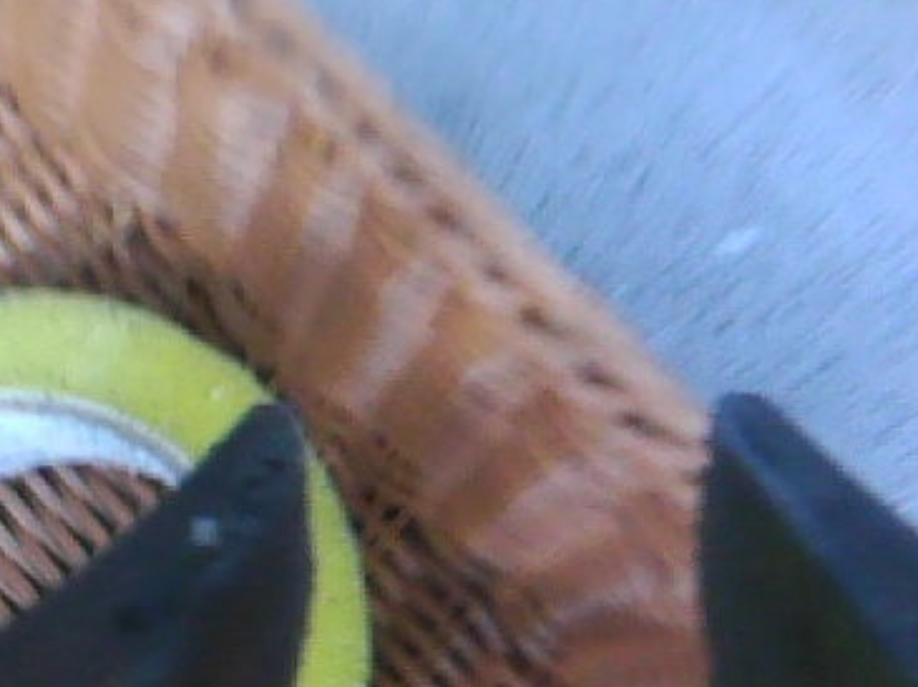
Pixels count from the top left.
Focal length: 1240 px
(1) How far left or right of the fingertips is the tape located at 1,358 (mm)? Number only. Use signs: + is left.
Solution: +73
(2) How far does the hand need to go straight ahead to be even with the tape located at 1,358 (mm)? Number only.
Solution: 68
